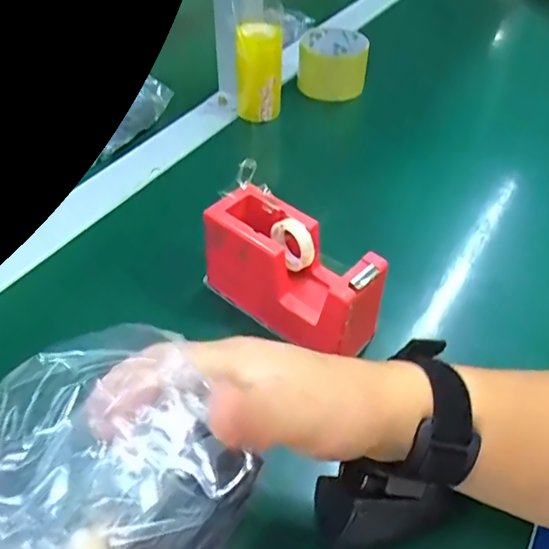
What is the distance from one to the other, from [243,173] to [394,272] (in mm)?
1563

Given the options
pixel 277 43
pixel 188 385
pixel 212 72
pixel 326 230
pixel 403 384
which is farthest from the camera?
pixel 326 230

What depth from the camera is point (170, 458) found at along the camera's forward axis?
0.193m

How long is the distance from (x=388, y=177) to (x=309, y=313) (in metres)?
1.372

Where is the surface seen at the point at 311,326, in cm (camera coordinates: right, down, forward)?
(2.5, 3.6, 37.0)

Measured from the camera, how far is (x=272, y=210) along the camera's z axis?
15.31 inches

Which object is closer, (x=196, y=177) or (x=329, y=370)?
(x=329, y=370)

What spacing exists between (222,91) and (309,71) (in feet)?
0.359

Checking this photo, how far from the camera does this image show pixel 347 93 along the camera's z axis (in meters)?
0.682

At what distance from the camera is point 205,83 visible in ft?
2.149

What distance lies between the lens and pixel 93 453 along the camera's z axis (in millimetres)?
191

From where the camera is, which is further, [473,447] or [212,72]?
[212,72]

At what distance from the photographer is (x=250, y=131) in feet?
2.074

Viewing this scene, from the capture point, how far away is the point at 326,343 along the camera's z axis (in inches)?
14.51

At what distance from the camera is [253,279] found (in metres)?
0.383

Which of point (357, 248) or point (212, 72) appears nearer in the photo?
point (212, 72)

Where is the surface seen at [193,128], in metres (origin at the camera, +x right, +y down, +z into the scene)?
(-0.091, -0.164, 0.613)

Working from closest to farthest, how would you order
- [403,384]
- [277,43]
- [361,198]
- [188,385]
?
[188,385]
[403,384]
[277,43]
[361,198]

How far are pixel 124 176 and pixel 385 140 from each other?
45.75 inches

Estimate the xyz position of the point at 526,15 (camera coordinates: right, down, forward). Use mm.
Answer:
(499, -513, 1079)

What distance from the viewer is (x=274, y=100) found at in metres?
0.604

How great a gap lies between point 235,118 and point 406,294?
1472 millimetres

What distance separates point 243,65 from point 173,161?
128 mm
